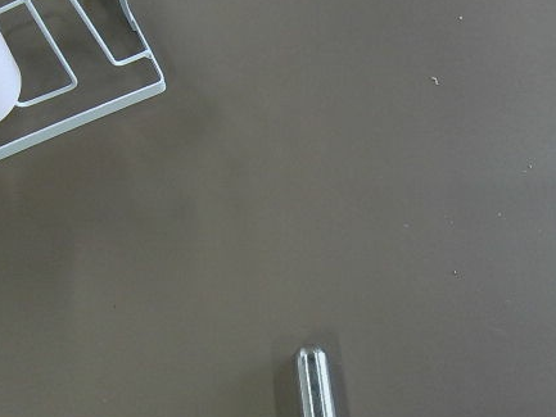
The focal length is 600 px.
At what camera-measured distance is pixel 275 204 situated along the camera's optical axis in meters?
0.44

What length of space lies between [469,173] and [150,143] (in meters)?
0.24

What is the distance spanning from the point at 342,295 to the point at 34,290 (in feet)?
0.69

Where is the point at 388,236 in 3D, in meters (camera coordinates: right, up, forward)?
(0.082, -0.021, 0.440)

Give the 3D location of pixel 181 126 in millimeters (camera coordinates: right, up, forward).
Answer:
(-71, 61, 456)

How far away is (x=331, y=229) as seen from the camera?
0.44 meters

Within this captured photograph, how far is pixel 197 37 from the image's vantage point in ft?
1.57

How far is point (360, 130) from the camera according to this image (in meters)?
0.46

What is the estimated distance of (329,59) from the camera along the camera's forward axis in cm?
47.8

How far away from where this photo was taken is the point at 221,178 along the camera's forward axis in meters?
0.45

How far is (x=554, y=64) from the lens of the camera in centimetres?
48.9

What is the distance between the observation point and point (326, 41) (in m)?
0.48

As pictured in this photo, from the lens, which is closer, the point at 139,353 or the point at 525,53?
the point at 139,353

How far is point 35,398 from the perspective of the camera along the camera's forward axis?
1.299ft

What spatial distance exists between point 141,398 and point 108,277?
0.09m

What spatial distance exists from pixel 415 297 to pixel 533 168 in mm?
144

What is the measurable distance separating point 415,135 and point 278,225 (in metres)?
0.13

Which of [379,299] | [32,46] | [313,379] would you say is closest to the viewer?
[313,379]

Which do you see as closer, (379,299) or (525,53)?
(379,299)

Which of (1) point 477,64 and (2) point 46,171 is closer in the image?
(2) point 46,171

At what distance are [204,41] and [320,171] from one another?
13.7 cm

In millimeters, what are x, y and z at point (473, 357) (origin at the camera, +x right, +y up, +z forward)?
(140, -107, 417)

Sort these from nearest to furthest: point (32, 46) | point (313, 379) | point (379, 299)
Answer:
1. point (313, 379)
2. point (379, 299)
3. point (32, 46)
